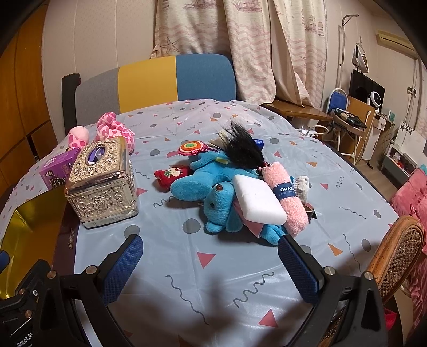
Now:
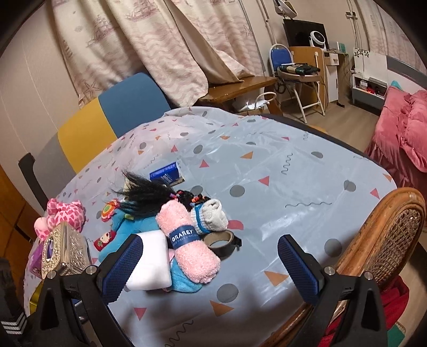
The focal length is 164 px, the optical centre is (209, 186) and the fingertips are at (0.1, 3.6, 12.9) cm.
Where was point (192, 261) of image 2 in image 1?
[299, 210]
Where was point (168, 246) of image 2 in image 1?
[274, 194]
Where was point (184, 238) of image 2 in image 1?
[290, 192]
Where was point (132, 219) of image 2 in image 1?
[226, 163]
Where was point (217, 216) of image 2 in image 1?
[306, 189]
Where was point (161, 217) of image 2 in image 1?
[272, 169]
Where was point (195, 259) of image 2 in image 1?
[300, 209]
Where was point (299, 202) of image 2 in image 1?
[347, 208]
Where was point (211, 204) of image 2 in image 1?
[304, 179]
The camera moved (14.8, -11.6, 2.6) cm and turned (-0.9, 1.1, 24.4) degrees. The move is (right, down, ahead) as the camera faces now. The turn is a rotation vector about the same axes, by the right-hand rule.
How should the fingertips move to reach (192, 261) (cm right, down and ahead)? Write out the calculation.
Same point in image 1: (299, 210)
Lens distortion: too large to triangulate
Depth by eye ≈ 18.9 cm
Right of the camera ≈ -2.1 cm
Down from the camera ≈ 9.4 cm
Offset = (right, down, depth) - fingertips = (-2.1, 9.4, 18.9) - (0.1, 3.6, 12.9) = (-2.2, 5.8, 6.0) cm
Between the fingers? no
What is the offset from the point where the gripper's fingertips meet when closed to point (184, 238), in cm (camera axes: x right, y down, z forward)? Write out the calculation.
Same point in image 1: (290, 192)
Lens distortion: too large to triangulate
Depth by eye ≈ 20.9 cm
Right of the camera ≈ -3.4 cm
Down from the camera ≈ 7.0 cm
Offset = (right, down, depth) - fingertips = (-3.4, 7.0, 20.9) - (0.1, 3.6, 12.9) = (-3.5, 3.4, 8.0) cm
Between the fingers? no
